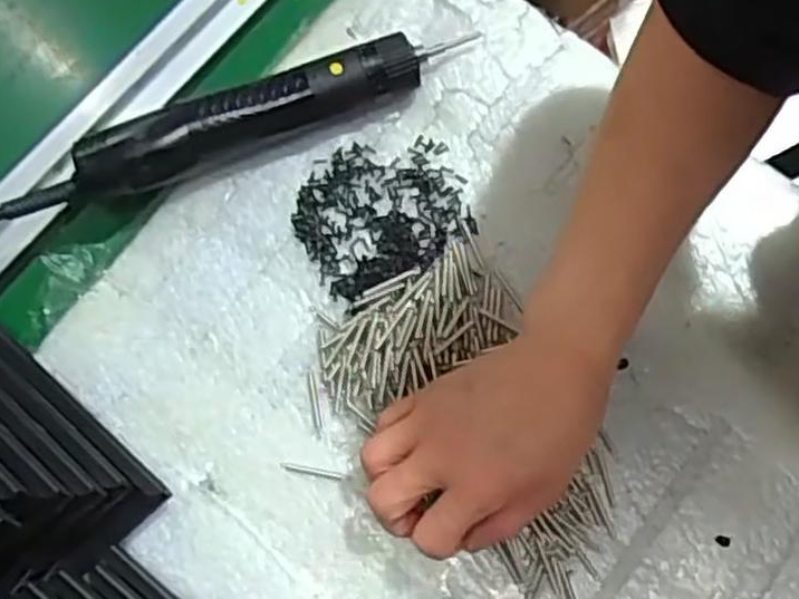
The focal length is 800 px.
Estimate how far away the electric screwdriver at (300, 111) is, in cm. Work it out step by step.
Edge pixels: (74, 186), (479, 35)
Real size parallel to the image plane ≈ 24.7 cm
Size in pixels = √((479 - 74)² + (186 - 35)²) = 432 px
Distance = focal length · real size / size in pixels = 800 · 24.7 / 432 = 45.7 cm
